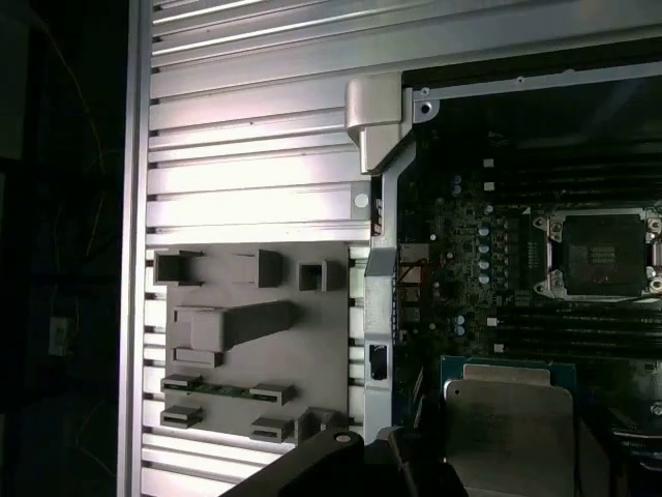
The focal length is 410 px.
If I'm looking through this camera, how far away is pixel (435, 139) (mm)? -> The depth is 303 mm.
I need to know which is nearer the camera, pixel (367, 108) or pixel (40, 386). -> Pixel (367, 108), I think.
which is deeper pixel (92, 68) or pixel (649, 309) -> Pixel (92, 68) is the more distant one.
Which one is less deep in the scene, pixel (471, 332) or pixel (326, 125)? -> The nearer one is pixel (471, 332).
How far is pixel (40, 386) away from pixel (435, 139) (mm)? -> I'd say 1954 mm.
